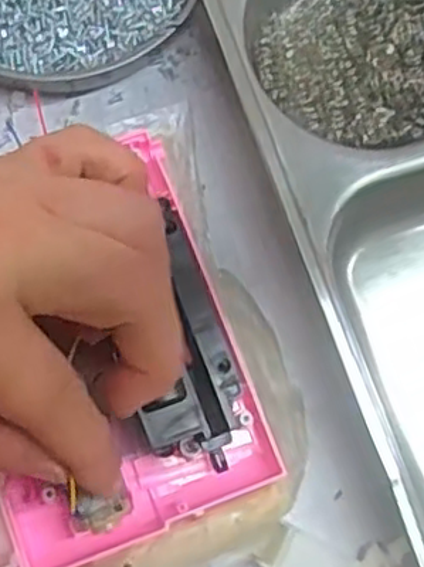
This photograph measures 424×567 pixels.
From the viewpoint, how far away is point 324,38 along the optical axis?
335 mm

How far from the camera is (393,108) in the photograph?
0.329 metres

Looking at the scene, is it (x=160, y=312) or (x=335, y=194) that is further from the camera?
(x=335, y=194)

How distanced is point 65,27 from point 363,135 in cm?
12.7

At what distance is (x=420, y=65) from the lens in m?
0.331

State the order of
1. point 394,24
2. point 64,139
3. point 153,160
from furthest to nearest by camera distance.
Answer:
1. point 394,24
2. point 153,160
3. point 64,139

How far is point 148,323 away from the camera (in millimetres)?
223

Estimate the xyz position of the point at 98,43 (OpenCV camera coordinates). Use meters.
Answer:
(-0.046, -0.097, 0.332)

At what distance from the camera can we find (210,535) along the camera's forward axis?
0.919 feet

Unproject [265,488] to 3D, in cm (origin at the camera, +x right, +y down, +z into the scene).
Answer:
(1.8, 6.8, 28.5)

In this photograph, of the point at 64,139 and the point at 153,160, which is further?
the point at 153,160

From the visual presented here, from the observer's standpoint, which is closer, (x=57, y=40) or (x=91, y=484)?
(x=91, y=484)

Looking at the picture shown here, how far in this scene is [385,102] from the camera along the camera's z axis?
32.9cm

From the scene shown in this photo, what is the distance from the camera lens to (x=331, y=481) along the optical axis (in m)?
0.322

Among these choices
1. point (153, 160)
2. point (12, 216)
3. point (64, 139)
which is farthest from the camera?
point (153, 160)

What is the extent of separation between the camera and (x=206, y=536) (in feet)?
0.918

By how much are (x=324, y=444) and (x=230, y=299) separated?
0.224 ft

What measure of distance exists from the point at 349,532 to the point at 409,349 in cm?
7.3

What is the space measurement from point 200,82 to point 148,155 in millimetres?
65

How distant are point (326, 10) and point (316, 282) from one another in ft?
0.392

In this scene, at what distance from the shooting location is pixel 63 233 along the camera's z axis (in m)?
0.221

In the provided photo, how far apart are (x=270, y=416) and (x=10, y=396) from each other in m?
0.113

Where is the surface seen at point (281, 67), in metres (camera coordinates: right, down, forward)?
(0.028, -0.086, 0.330)
